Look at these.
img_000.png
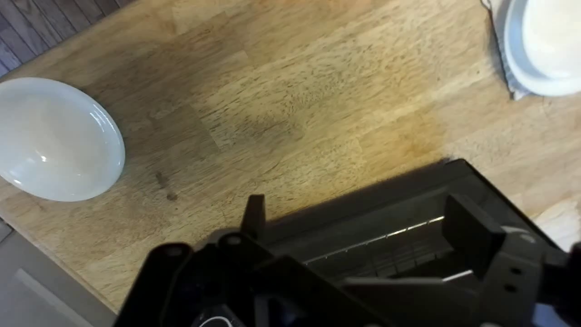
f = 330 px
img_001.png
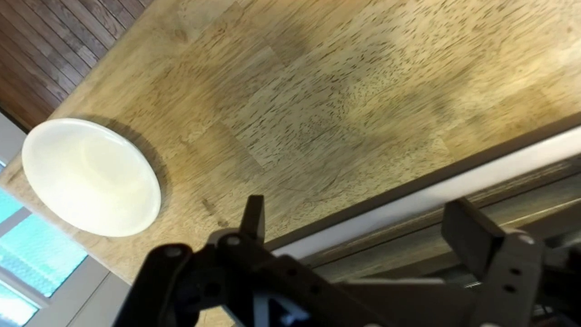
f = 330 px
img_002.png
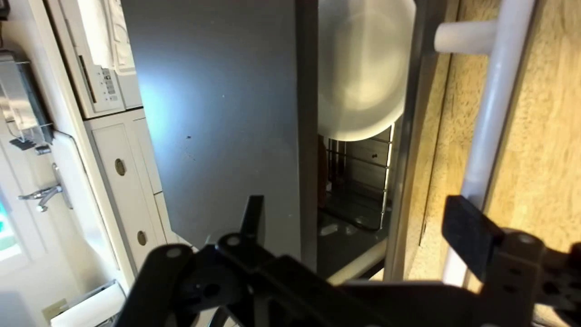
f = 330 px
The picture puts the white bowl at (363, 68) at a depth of 10.7 in.
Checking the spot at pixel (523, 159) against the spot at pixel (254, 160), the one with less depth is the spot at pixel (254, 160).
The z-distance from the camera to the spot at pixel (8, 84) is 43.7 in.
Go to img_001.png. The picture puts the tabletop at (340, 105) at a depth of 11.5 in.
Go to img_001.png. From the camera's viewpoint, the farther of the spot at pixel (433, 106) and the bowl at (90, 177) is the bowl at (90, 177).
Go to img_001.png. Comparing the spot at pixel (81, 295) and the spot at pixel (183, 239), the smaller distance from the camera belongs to the spot at pixel (183, 239).
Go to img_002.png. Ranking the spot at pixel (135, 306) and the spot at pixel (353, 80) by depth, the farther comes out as the spot at pixel (353, 80).
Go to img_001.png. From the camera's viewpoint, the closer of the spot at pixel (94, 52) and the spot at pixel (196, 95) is the spot at pixel (196, 95).
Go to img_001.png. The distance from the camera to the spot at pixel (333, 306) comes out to 3.0 in.
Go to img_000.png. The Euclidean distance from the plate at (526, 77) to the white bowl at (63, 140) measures 20.4 in.
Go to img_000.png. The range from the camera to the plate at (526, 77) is 15.0 in.
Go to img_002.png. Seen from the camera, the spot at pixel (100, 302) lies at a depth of 63.3 in.
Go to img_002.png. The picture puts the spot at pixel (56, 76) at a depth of 41.5 in.
